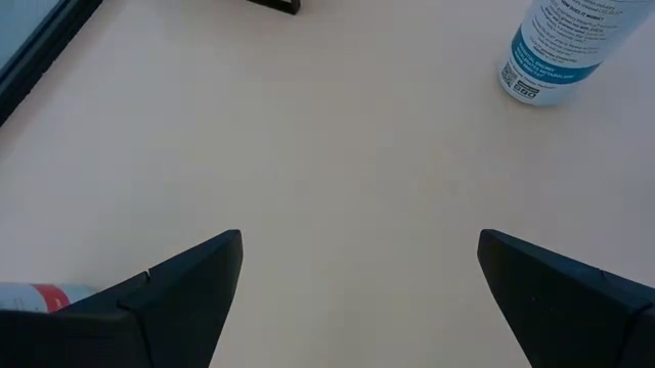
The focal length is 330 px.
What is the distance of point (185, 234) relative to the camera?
0.236m

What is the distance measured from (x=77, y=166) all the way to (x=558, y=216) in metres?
0.360

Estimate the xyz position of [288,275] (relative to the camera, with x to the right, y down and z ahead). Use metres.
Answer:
(-0.028, 0.059, 0.221)

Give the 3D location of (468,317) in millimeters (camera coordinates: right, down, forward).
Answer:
(85, 80, 203)

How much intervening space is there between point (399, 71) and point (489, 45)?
3.04 inches

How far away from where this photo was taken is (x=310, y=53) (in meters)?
0.283

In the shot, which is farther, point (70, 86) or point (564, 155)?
point (70, 86)

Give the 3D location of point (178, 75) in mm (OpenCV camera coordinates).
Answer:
(-133, -98, 287)

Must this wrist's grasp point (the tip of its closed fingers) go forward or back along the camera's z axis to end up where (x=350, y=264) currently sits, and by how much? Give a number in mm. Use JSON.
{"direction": "forward", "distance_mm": 111}

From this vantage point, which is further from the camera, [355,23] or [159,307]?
[355,23]

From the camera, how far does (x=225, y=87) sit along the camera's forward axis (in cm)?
27.8

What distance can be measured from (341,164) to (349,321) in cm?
10.8

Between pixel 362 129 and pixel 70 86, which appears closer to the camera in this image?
pixel 362 129

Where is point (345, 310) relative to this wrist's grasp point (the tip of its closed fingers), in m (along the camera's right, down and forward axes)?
(-0.001, 0.059, 0.101)

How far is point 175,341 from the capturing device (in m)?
0.070

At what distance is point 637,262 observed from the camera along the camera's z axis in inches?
8.10

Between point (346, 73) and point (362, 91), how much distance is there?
0.075ft

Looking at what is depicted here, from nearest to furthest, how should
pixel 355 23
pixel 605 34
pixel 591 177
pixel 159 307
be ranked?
pixel 159 307 → pixel 605 34 → pixel 591 177 → pixel 355 23

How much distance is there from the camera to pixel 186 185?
0.249 meters

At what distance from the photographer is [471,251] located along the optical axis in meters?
0.216

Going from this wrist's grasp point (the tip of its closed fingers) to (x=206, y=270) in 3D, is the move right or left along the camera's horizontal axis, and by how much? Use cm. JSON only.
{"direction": "left", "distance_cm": 4.1}

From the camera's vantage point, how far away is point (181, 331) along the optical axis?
0.072 metres

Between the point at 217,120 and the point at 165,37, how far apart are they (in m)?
0.113

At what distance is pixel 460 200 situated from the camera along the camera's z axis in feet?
0.749

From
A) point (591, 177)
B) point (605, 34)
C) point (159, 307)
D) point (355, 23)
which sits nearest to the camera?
point (159, 307)

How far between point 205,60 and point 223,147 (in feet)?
0.299

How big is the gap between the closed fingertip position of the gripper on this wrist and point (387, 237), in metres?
0.119
